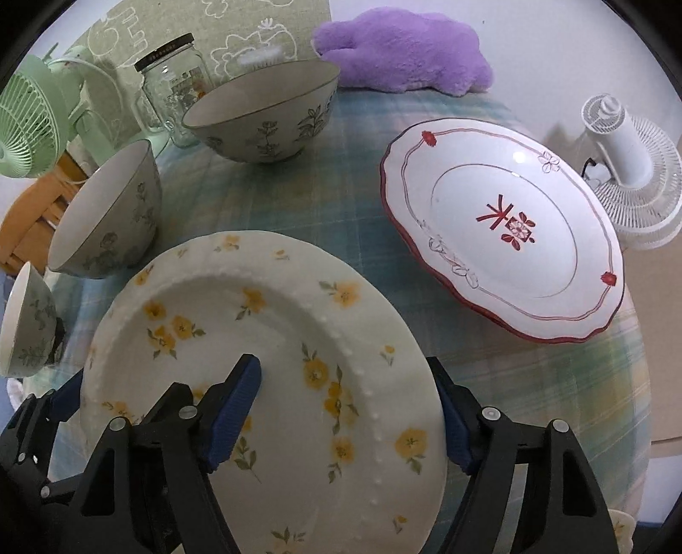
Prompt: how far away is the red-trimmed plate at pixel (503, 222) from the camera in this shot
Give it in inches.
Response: ~5.7 inches

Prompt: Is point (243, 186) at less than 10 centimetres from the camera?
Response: no

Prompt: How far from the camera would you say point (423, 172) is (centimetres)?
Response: ~14.9 centimetres

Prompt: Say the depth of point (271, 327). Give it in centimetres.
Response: ~11.8 centimetres

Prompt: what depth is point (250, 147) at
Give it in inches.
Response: ~5.9 inches

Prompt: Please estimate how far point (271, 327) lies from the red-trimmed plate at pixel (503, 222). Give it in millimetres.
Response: ~155 millimetres

